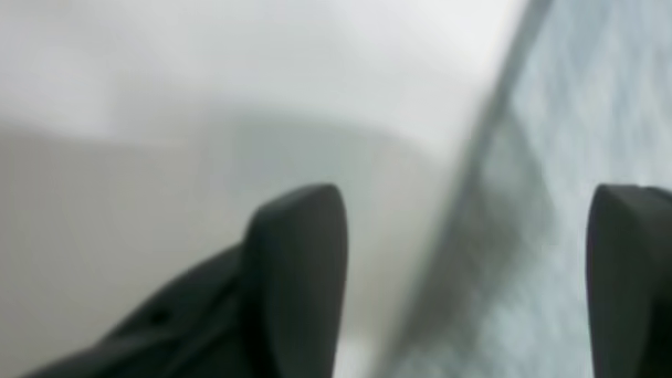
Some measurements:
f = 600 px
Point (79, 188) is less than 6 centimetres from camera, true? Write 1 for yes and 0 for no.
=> 0
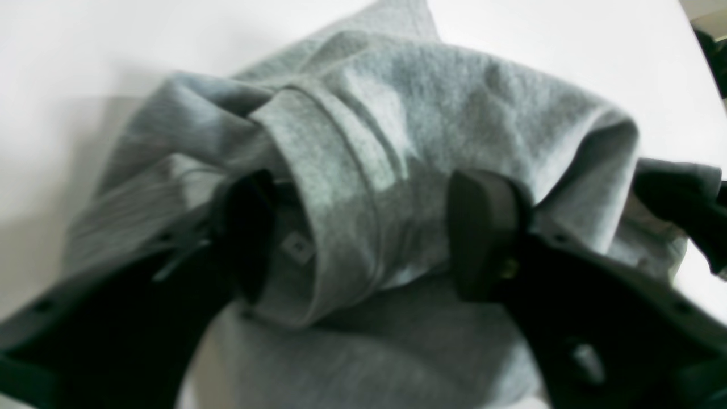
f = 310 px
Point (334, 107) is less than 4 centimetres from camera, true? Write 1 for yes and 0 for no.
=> 0
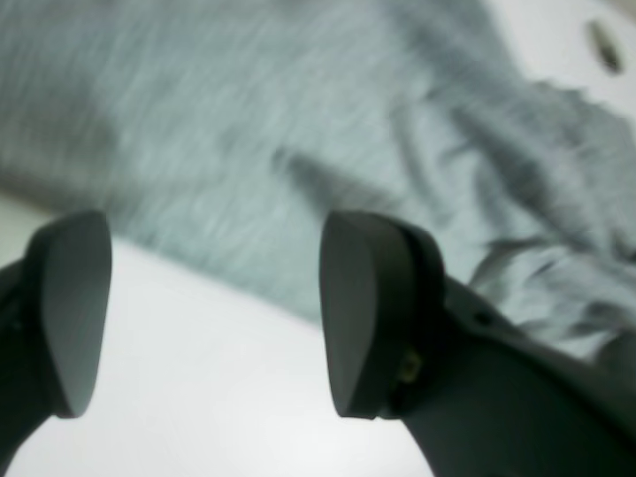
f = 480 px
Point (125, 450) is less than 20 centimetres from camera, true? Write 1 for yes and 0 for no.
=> 1
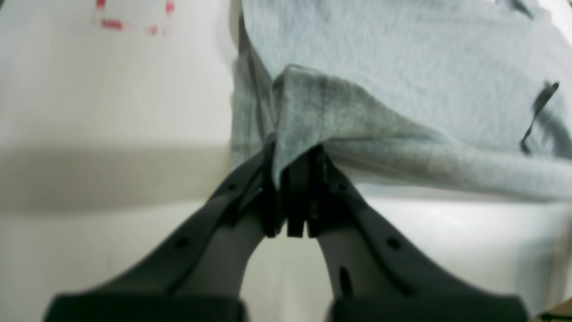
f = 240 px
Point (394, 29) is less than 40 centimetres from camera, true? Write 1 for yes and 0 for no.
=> 1
